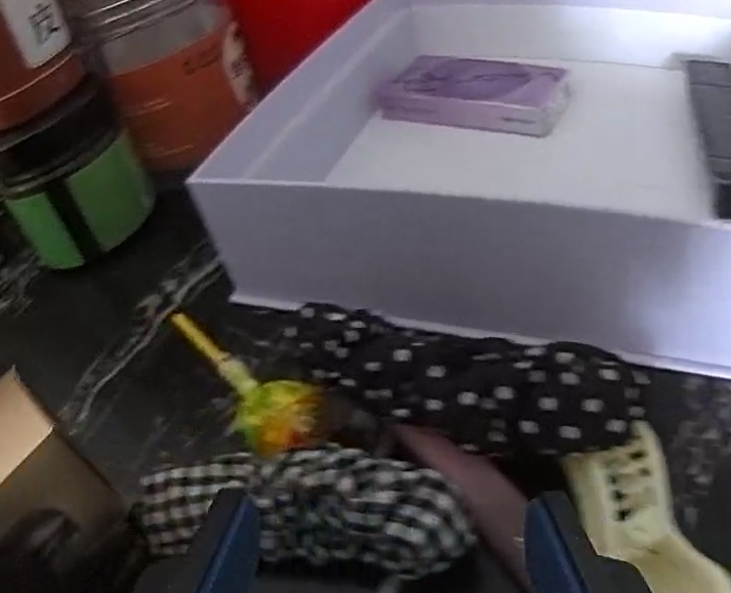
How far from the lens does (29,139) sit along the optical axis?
24.4 centimetres

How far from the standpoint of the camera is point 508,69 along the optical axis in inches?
12.05

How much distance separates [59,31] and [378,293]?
195mm

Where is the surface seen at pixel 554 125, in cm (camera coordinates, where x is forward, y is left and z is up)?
(28.8, -9.0, 8.4)

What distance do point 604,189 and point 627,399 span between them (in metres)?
0.13

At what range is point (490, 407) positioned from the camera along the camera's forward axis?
150 millimetres

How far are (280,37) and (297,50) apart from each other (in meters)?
0.01

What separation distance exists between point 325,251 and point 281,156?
0.226 ft

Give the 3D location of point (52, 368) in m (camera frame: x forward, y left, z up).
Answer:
(0.246, 0.134, -0.029)

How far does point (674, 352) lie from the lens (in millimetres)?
179

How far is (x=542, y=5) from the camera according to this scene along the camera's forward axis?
1.059 ft

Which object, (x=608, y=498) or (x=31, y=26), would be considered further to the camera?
(x=31, y=26)

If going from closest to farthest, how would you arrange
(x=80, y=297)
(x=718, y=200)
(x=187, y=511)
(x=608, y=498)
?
1. (x=608, y=498)
2. (x=187, y=511)
3. (x=718, y=200)
4. (x=80, y=297)

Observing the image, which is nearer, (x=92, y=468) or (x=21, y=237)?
(x=92, y=468)

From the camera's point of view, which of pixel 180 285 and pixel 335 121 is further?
pixel 335 121

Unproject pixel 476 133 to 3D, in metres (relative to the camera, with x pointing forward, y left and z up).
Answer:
(0.296, -0.053, 0.079)

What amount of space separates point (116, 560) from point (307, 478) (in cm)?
6.4

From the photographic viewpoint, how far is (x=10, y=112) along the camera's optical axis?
248 mm

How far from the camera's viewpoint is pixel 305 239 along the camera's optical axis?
209 mm

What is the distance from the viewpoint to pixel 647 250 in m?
0.16

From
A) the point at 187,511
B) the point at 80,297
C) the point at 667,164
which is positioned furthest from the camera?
the point at 80,297

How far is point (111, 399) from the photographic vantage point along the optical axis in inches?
8.87

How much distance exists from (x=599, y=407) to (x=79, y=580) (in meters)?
0.14
